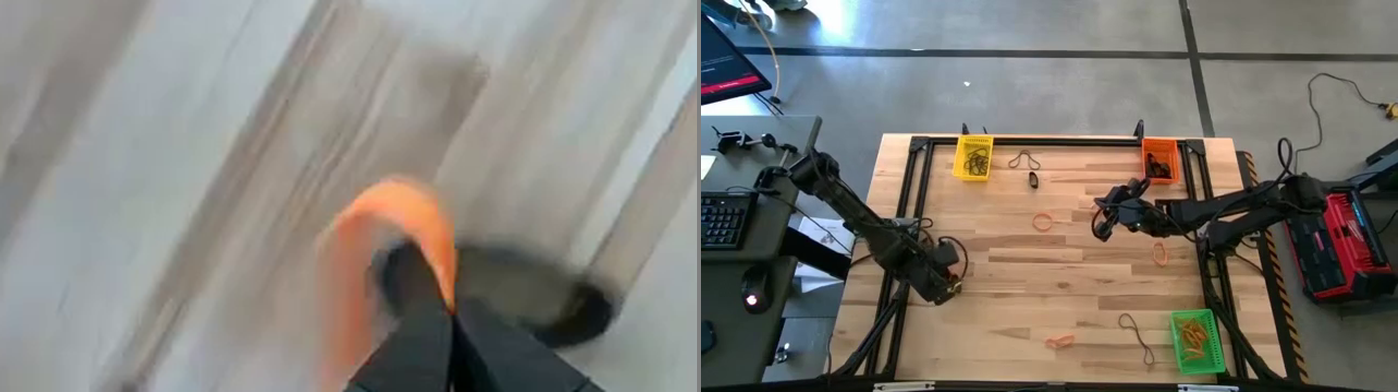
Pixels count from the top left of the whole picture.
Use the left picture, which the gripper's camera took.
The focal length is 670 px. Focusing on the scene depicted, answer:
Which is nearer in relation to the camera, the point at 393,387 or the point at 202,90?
the point at 393,387

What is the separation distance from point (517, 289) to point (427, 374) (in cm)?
8.9

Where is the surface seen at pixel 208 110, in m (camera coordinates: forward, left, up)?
(0.159, 0.032, 0.020)

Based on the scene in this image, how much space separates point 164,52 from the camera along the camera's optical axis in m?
0.158

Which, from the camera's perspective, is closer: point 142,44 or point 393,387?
point 393,387

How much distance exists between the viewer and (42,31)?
0.156m

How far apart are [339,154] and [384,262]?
28 millimetres

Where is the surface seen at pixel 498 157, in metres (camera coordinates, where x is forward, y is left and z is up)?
(0.163, -0.037, 0.010)

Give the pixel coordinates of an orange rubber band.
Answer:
(412, 210)

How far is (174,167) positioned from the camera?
0.521ft

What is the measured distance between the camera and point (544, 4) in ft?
0.531

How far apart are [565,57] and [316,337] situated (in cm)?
9.1

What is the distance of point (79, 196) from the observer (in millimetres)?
158

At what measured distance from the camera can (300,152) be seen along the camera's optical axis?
16.0 centimetres

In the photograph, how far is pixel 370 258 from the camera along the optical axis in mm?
161

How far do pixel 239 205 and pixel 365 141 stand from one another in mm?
33

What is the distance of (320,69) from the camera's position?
16.0cm
